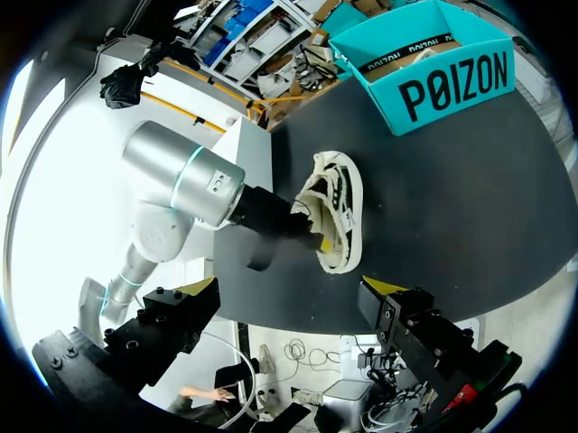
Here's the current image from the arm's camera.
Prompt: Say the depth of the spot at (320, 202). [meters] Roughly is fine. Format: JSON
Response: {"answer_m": 0.35}

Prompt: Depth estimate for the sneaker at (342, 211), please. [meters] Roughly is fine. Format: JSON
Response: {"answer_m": 0.33}

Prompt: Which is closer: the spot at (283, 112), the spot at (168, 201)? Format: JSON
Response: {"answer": "spot at (168, 201)"}

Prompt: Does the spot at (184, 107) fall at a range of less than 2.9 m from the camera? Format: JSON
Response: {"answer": true}

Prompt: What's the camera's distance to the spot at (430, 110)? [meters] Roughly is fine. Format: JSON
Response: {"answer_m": 0.25}

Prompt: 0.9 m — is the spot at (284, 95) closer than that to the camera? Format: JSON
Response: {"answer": false}

